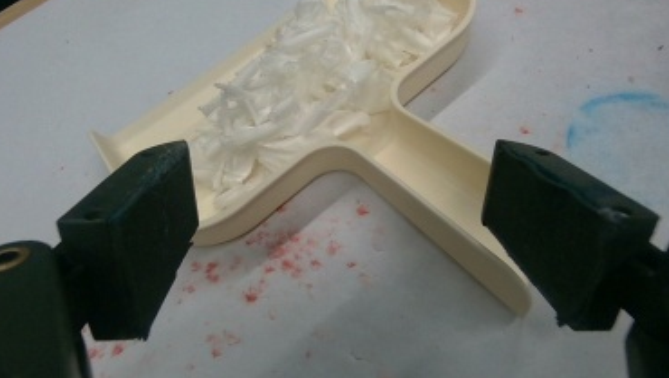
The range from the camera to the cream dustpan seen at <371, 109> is 0.155 m.
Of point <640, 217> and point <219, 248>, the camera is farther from point <219, 248>.
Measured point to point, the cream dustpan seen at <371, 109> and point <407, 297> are 0.072 m apart.
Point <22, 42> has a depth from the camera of 0.281 m.
